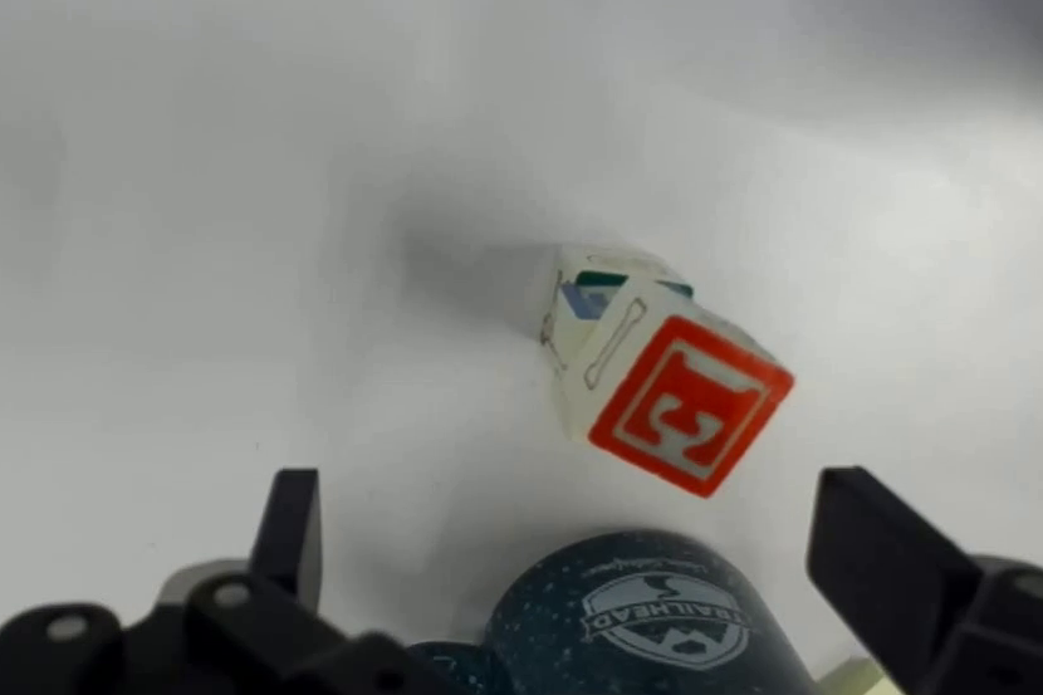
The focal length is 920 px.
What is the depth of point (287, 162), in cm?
24.8
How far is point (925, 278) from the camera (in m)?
0.263
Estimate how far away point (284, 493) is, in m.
0.146
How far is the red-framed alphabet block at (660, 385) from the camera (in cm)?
18.5
